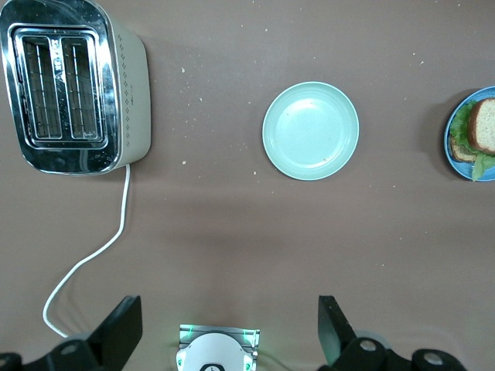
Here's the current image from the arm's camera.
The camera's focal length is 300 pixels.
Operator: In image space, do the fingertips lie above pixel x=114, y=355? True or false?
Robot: True.
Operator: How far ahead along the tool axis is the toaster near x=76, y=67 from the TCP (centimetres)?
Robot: 29.2 cm ahead.
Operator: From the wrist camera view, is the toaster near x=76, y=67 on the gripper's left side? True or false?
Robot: true
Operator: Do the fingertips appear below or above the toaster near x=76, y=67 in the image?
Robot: The fingertips appear below the toaster near x=76, y=67 in the image.
